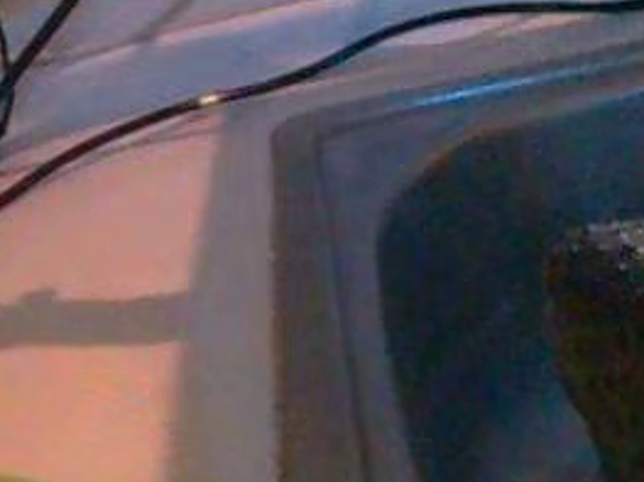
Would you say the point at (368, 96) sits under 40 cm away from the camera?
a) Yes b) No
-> b) No
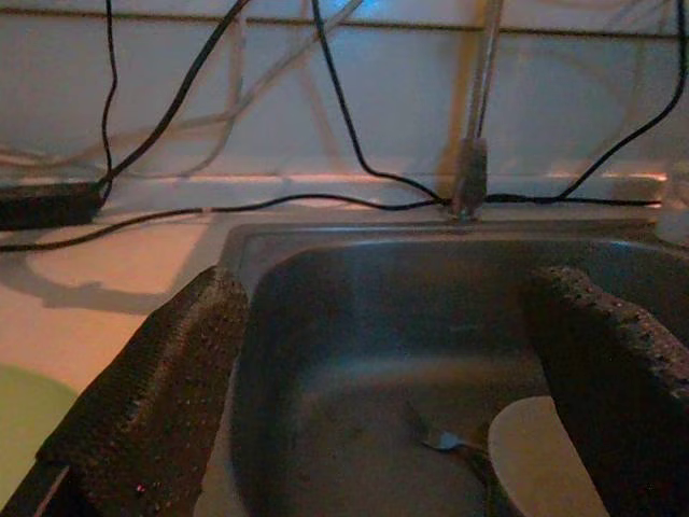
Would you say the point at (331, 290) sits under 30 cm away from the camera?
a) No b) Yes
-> a) No
